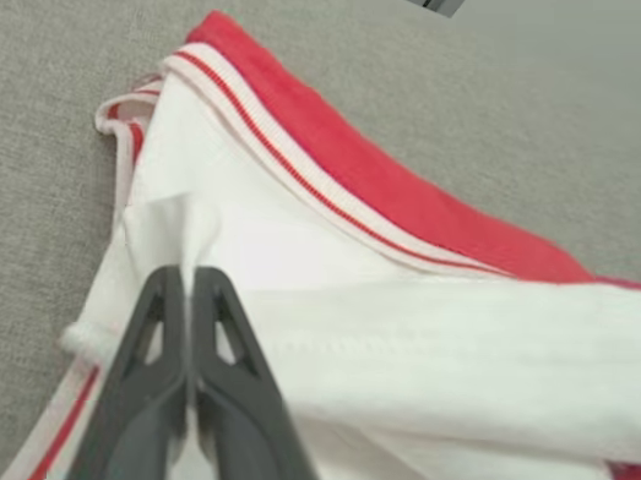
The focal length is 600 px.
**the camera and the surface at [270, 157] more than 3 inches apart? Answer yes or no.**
yes

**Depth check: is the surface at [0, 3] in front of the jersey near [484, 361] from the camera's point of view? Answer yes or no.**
no

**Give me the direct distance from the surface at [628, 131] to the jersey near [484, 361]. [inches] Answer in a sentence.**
It's about 11.1 inches.

